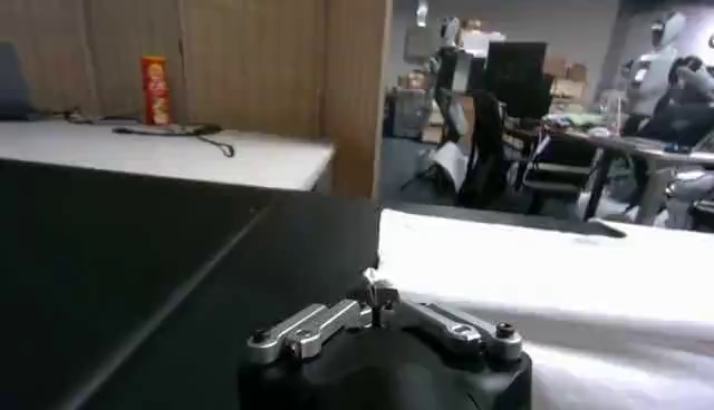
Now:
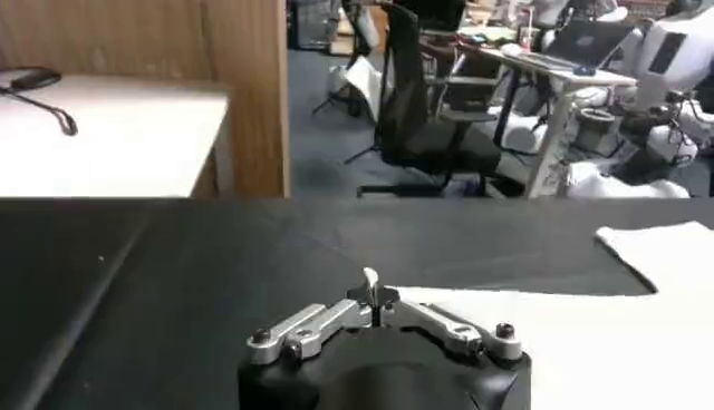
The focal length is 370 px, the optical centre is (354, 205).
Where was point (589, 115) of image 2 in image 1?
[704, 208]
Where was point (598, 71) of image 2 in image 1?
[695, 151]
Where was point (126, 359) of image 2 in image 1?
[266, 252]
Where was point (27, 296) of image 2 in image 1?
[212, 220]
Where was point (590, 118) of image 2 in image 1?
[706, 212]
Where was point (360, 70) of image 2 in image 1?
[448, 153]
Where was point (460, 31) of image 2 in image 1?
[546, 118]
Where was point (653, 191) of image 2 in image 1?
out of view
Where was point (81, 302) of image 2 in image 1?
[241, 227]
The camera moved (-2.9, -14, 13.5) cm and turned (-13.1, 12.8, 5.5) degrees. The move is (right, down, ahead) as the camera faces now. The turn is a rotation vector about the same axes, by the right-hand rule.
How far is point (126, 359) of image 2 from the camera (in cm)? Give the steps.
Match in image 1: (266, 252)
Lens distortion: small
Corrected for the turn = (266, 252) rotated by (13.1, -12.8, -5.5) degrees = (174, 180)
Parallax in y = 180 - 359 = -179 px
Pixels from centre = 180 - 205 = -25 px
Depth = (focal length * move down - pixels from centre * move ahead) / parallax = (370 * (-14) - (-25) * 13.5) / (-179) = (-5180 - (-337.5)) / (-179) = -4842.5 / (-179) = 27.1 cm
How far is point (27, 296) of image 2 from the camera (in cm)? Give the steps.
Match in image 1: (212, 220)
Lens distortion: small
Corrected for the turn = (212, 220) rotated by (13.1, -12.8, -5.5) degrees = (101, 151)
Parallax in y = 151 - 296 = -145 px
Pixels from centre = 151 - 205 = -54 px
Depth = (focal length * move down - pixels from centre * move ahead) / parallax = (370 * (-14) - (-54) * 13.5) / (-145) = (-5180 - (-729)) / (-145) = -4451 / (-145) = 30.7 cm
